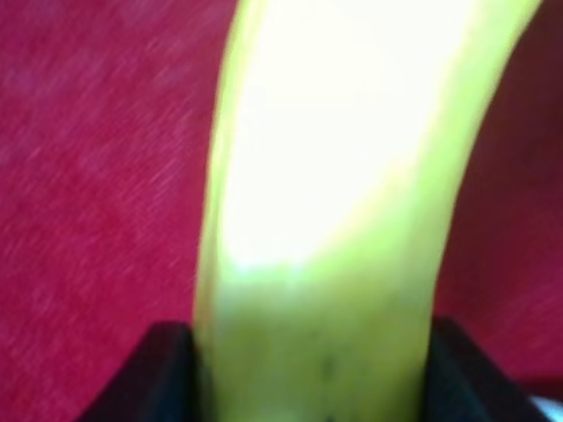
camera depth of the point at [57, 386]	26.1 centimetres
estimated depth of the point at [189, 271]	25.1 centimetres
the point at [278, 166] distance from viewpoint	9.2 centimetres
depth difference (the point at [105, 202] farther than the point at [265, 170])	15.0 centimetres
